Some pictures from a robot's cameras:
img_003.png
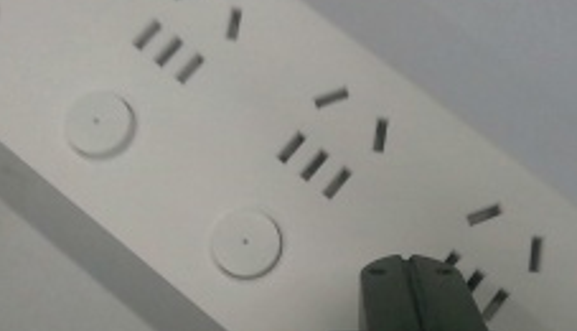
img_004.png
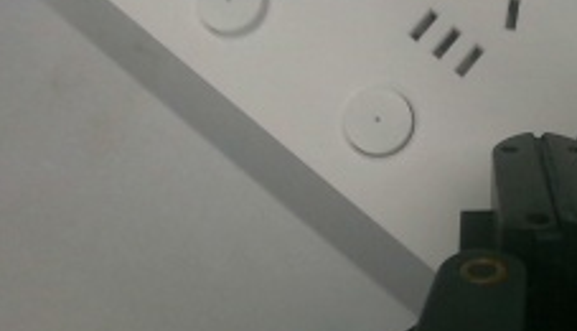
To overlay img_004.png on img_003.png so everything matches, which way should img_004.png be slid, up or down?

Down.

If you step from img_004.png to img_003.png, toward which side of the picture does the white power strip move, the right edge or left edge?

Left edge.

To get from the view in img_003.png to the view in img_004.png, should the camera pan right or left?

Left.

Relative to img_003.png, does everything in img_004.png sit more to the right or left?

Right.

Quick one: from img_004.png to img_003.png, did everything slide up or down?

Down.

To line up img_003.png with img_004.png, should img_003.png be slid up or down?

Up.

